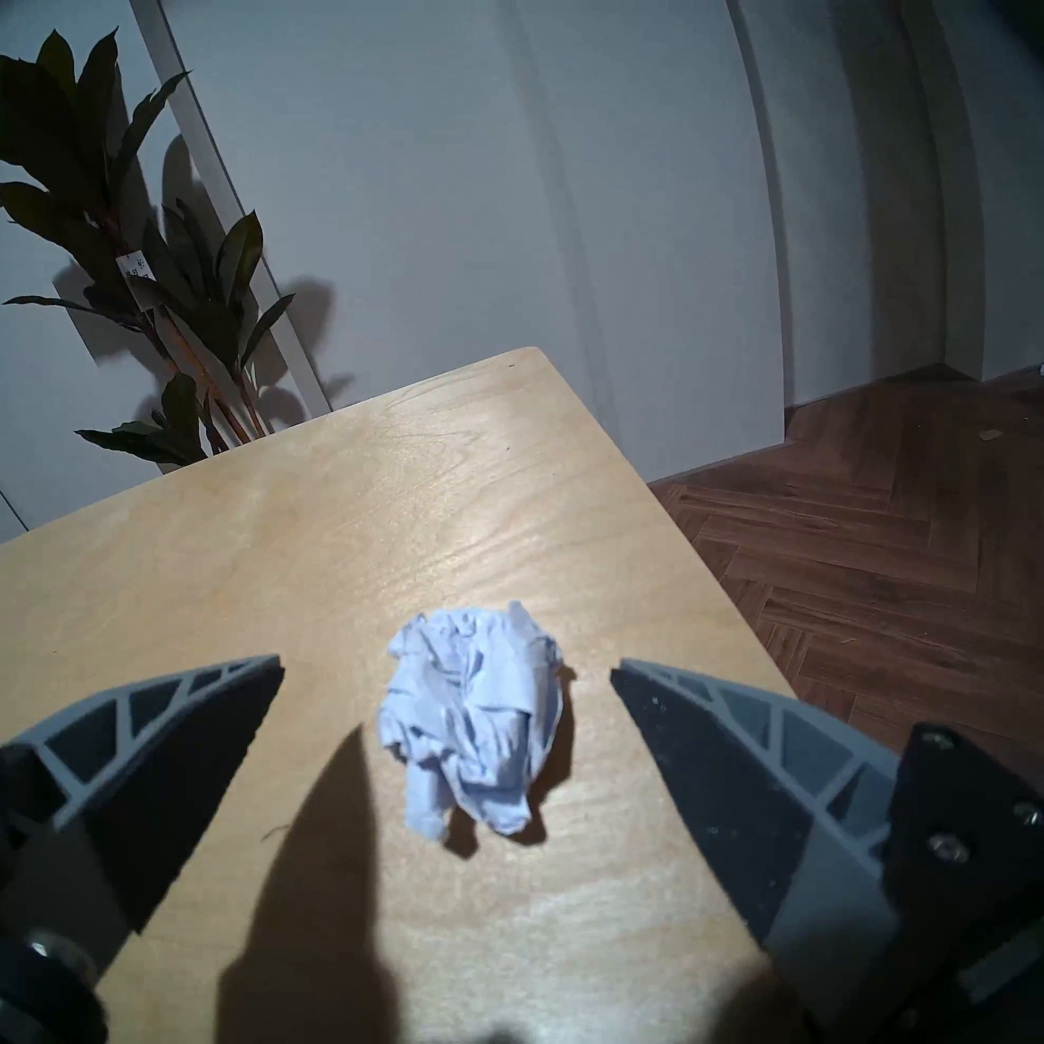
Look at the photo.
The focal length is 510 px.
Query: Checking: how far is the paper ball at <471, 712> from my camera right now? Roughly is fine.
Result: 4 inches from the camera.
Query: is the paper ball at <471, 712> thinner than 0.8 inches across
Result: no
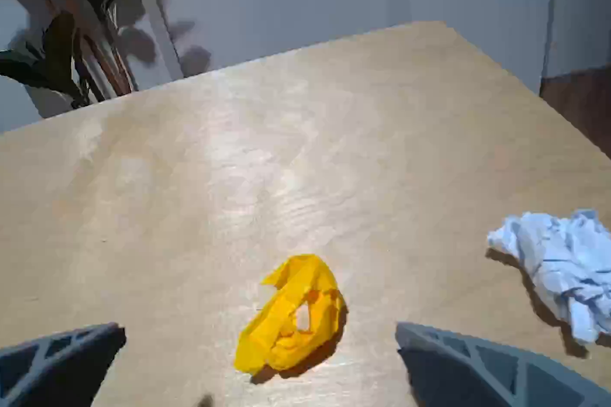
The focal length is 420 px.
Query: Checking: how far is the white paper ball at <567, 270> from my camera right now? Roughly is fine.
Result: 5 inches from the camera.
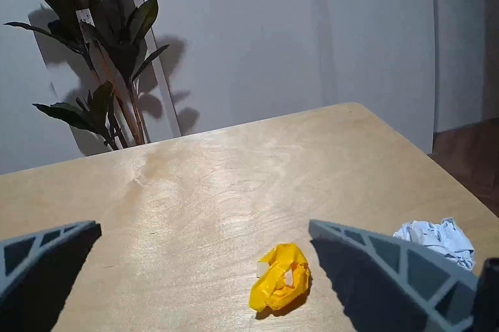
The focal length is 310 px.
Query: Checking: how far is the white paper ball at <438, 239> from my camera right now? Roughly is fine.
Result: 7 inches from the camera.
